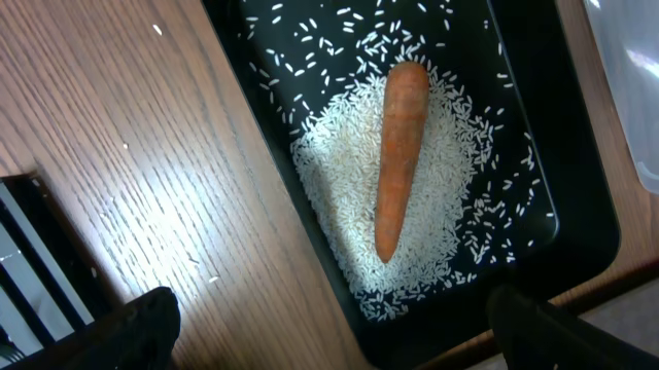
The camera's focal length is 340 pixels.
> Quick check: width of the carrot, in centimetres?
Around 2.2 centimeters.
> Roughly how long would you say the carrot is, in centimetres?
Around 12.1 centimeters.
